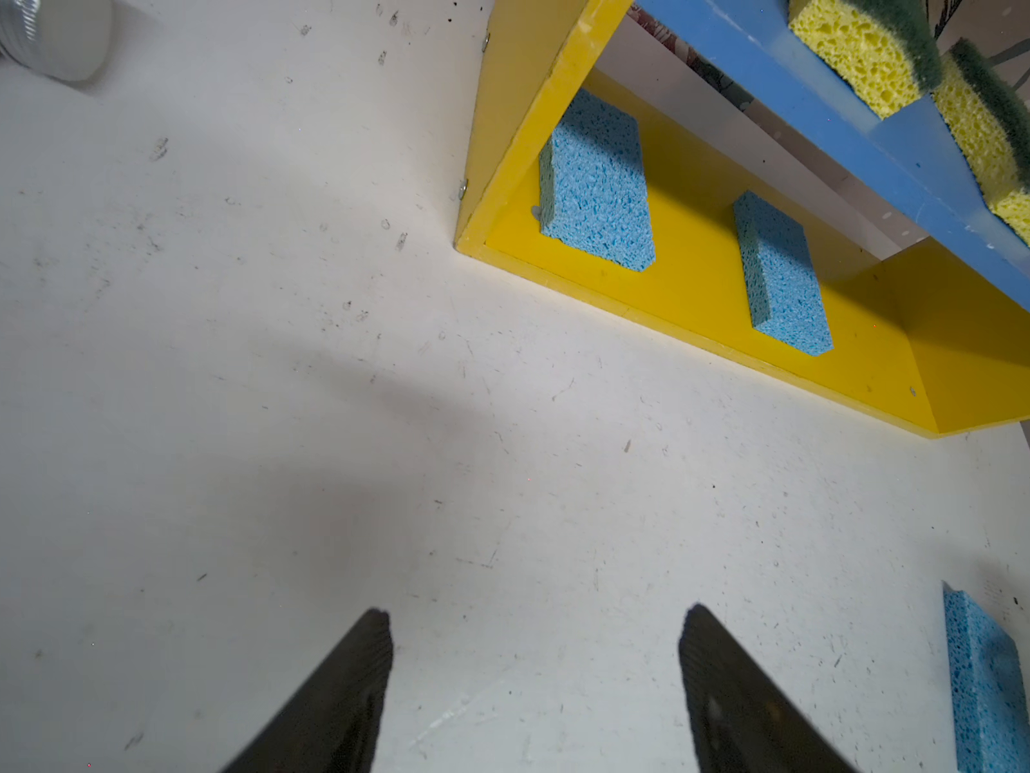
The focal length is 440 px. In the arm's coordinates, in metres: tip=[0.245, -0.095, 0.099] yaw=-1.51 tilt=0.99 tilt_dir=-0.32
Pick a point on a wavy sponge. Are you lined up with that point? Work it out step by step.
Wavy sponge: at (873, 38)
Where the gripper would land if lowered straight down: (412, 612)
Gap right in the picture ~ 0.107 m
Gap up in the picture ~ 0.178 m
Picture right, in the arm's axes = (cos(yaw), sin(yaw)) = (cos(-1.51), sin(-1.51)) = (0.061, -0.998)
Picture up, in the arm's axes = (-sin(yaw), cos(yaw)) = (0.998, 0.061)
Move = gap right * picture right + gap up * picture up = 0.107 * (0.061, -0.998) + 0.178 * (0.998, 0.061) = (0.184, -0.096) m
Goal = tip + move = (0.245, -0.095) + (0.184, -0.096) = (0.429, -0.191) m
Length of the move = sqrt(0.184**2 + (-0.096)**2) = 0.208 m
Lined up (within 0.02 m)? 0.208 >= 0.02, so no
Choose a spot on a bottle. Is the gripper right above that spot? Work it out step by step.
Bottle: at (53, 36)
Where the gripper would land if lowered straight down: (412, 612)
Gap right in the picture ~ -0.147 m
Gap up in the picture ~ 0.169 m
Picture right, in the arm's axes = (cos(yaw), sin(yaw)) = (cos(-1.51), sin(-1.51)) = (0.061, -0.998)
Picture up, in the arm's axes = (-sin(yaw), cos(yaw)) = (0.998, 0.061)
Move = gap right * picture right + gap up * picture up = -0.147 * (0.061, -0.998) + 0.169 * (0.998, 0.061) = (0.160, 0.157) m
Goal = tip + move = (0.245, -0.095) + (0.160, 0.157) = (0.405, 0.062) m
Length of the move = sqrt(0.160**2 + 0.157**2) = 0.224 m
Lined up (within 0.02 m)? 0.224 >= 0.02, so no
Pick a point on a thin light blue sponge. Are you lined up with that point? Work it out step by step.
Thin light blue sponge: at (989, 688)
Where the gripper would land if lowered straight down: (412, 612)
Gap right in the picture ~ 0.425 m
Gap up in the picture ~ -0.059 m
Picture right, in the arm's axes = (cos(yaw), sin(yaw)) = (cos(-1.51), sin(-1.51)) = (0.061, -0.998)
Picture up, in the arm's axes = (-sin(yaw), cos(yaw)) = (0.998, 0.061)
Move = gap right * picture right + gap up * picture up = 0.425 * (0.061, -0.998) + (-0.059) * (0.998, 0.061) = (-0.033, -0.428) m
Goal = tip + move = (0.245, -0.095) + (-0.033, -0.428) = (0.212, -0.523) m
Length of the move = sqrt((-0.033)**2 + (-0.428)**2) = 0.429 m
Lined up (within 0.02 m)? 0.429 >= 0.02, so no
